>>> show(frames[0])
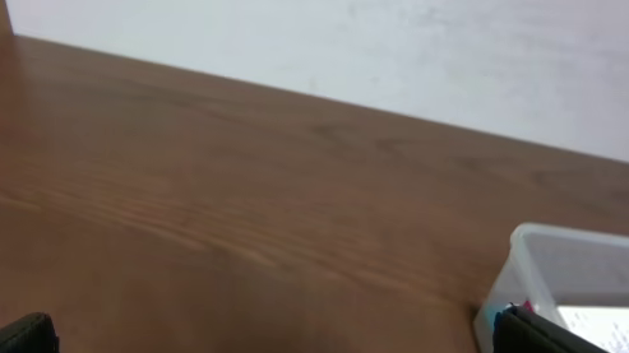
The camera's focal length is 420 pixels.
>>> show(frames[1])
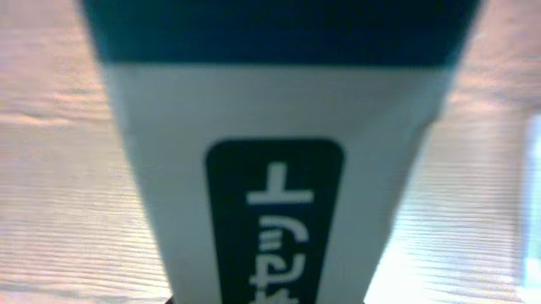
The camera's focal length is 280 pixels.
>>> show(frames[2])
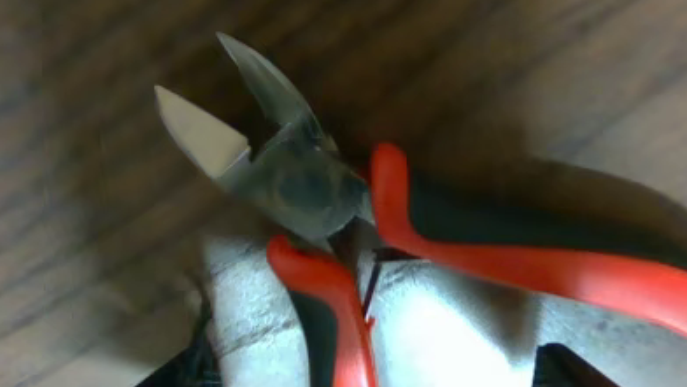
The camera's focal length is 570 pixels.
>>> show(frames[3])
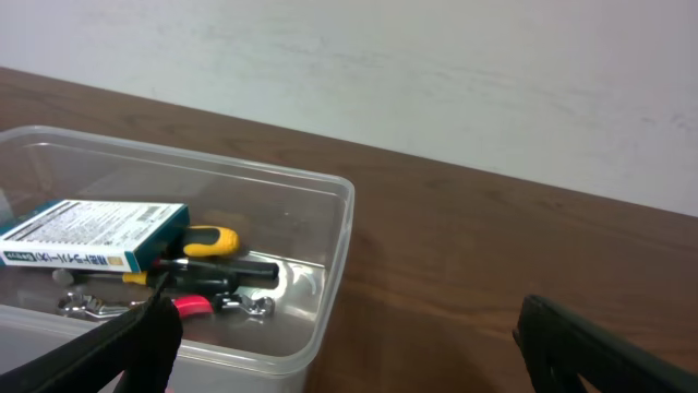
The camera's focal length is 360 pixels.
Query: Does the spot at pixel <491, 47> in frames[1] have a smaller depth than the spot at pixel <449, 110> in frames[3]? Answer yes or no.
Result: Yes
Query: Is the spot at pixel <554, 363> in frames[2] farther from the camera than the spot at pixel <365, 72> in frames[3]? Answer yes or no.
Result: No
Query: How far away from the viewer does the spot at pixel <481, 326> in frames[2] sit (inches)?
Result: 3.8 inches
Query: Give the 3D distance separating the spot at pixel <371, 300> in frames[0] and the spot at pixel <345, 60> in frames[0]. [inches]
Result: 14.4 inches
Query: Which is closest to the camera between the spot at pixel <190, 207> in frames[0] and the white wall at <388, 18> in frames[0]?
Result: The spot at pixel <190, 207> in frames[0]
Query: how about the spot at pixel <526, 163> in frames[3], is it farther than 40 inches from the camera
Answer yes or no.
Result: No
